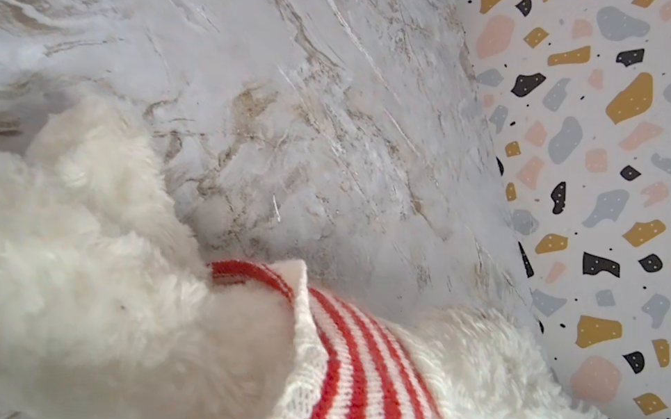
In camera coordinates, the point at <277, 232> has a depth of 331 millimetres.
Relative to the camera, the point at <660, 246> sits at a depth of 731 millimetres.
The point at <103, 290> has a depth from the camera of 128 millimetres.
